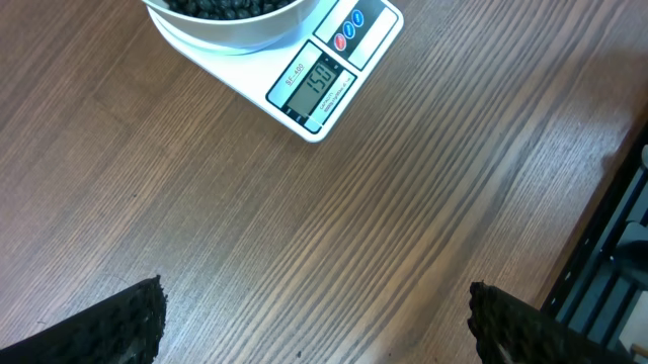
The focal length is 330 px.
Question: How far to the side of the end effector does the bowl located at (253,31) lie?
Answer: left by 4.6 cm

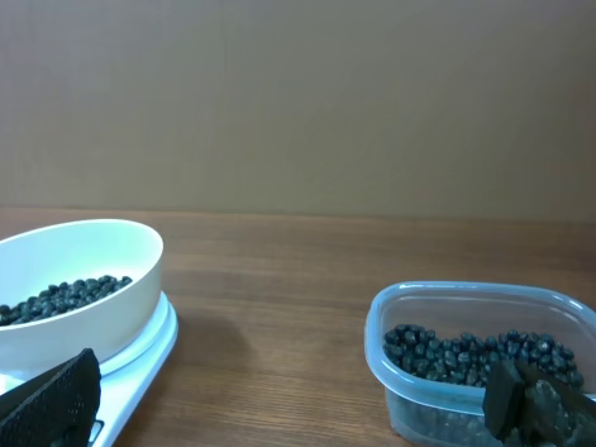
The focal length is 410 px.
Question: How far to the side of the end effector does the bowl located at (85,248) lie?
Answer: left by 21.0 cm

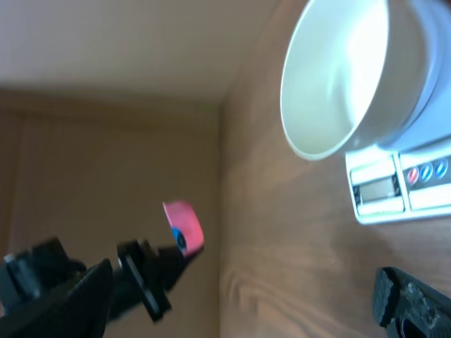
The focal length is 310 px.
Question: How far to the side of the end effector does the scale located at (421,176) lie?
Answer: right by 15.4 cm

